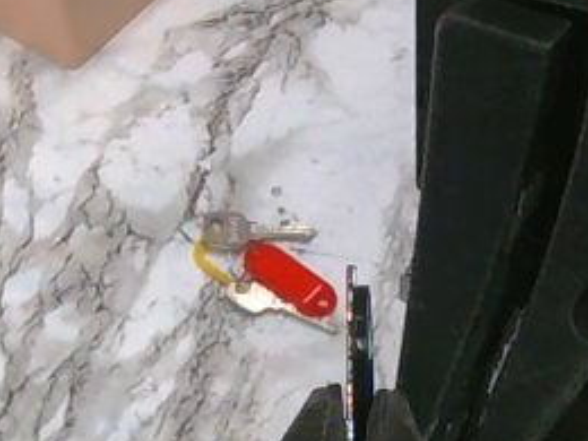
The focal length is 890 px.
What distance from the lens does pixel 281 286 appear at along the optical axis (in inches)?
16.09

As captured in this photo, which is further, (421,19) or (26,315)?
(26,315)

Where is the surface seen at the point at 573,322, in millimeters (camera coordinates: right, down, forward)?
(47, 17, 145)

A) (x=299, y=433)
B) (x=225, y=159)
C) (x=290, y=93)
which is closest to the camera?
(x=299, y=433)

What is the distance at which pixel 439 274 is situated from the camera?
0.518 feet

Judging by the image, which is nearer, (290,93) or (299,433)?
(299,433)

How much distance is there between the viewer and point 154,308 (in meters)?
0.40

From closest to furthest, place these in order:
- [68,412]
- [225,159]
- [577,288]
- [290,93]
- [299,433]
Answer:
[299,433], [577,288], [68,412], [225,159], [290,93]

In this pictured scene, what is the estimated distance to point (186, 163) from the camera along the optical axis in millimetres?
449

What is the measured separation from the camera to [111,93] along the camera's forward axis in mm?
469

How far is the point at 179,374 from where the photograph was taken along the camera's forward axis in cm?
38.5

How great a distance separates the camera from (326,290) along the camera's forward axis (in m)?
0.41

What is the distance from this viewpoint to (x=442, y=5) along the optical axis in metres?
0.16

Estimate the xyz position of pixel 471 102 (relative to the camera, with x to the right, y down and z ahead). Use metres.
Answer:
(0.030, -0.020, 0.148)

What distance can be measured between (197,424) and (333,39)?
0.786 feet

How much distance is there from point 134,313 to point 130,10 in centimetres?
17.7

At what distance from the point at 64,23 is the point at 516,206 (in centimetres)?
34.5

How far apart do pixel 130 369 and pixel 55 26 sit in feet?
0.58

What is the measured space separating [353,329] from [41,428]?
0.26 m

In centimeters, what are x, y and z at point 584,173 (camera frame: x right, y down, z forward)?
(4.7, -0.8, 13.9)

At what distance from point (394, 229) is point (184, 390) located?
0.13 meters

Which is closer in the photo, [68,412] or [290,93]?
[68,412]

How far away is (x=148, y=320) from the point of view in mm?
398
